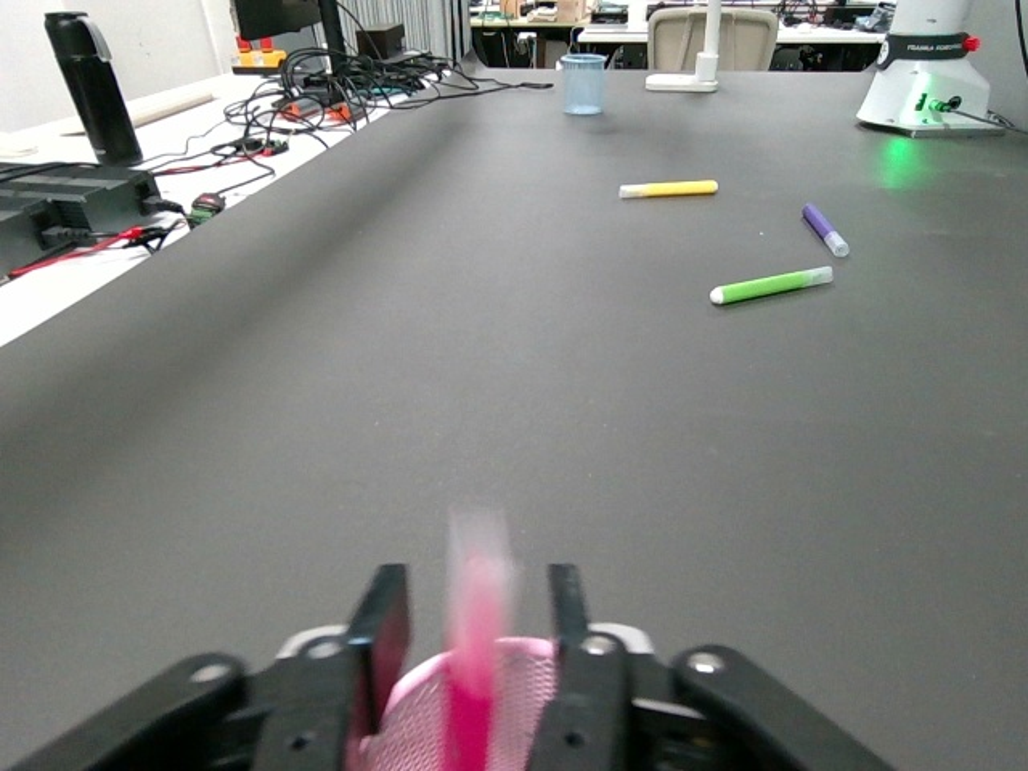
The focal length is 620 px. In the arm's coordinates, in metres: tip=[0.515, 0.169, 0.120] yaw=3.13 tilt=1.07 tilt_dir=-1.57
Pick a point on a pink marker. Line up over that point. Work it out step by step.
Pink marker: at (479, 643)
Where the gripper would land: (486, 677)
Offset right in the picture ≈ -0.002 m
Offset up in the picture ≈ 0.008 m
Picture right, in the arm's axes = (cos(yaw), sin(yaw)) = (cos(3.13), sin(3.13)) = (-1.000, 0.012)
Picture up, in the arm's axes = (-sin(yaw), cos(yaw)) = (-0.012, -1.000)
Move = offset right * picture right + offset up * picture up = -0.002 * (-1.000, 0.012) + 0.008 * (-0.012, -1.000) = (0.002, -0.008) m
New position = tip + move = (0.515, 0.169) + (0.002, -0.008) = (0.517, 0.161) m
Length of the move = sqrt(0.002^2 + (-0.008)^2) = 0.008 m
Lined up before the move (within 0.02 m)? 0.008 < 0.02, so yes
